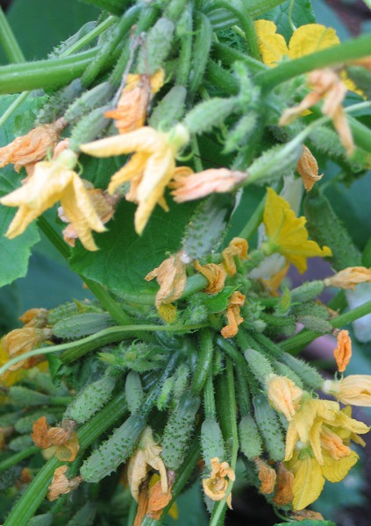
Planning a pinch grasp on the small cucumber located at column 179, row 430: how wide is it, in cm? Approximately 1.5 cm.
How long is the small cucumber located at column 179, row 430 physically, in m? Approximately 0.044 m.
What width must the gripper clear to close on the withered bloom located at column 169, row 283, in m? Approximately 0.020 m.
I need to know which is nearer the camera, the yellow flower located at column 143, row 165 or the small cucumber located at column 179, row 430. The yellow flower.
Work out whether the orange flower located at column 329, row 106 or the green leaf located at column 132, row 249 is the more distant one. The green leaf.
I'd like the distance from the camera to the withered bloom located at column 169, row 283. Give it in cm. Approximately 55.8 cm.
